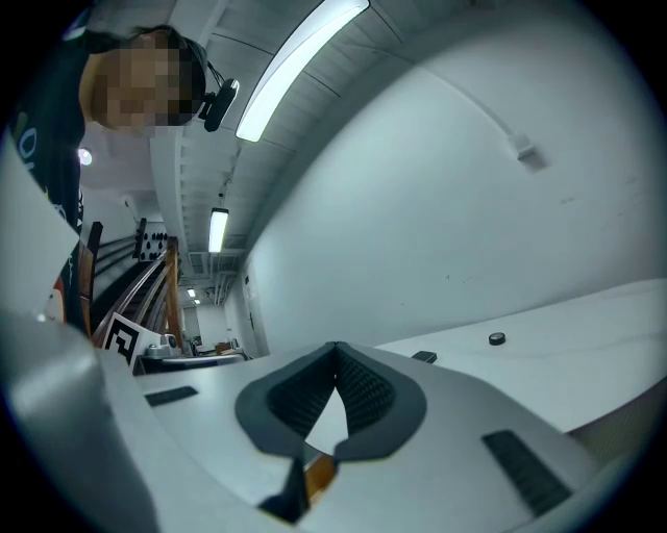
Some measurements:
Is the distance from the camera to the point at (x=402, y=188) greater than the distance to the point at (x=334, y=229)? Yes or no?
No.
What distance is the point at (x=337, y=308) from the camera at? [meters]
About 1.082 m.
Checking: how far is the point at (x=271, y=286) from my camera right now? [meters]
About 1.948 m.
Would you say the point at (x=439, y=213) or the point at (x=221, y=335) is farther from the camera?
The point at (x=221, y=335).
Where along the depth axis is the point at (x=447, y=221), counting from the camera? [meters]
About 0.577 m.
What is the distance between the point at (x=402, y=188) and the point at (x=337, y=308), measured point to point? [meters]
About 0.851 m.
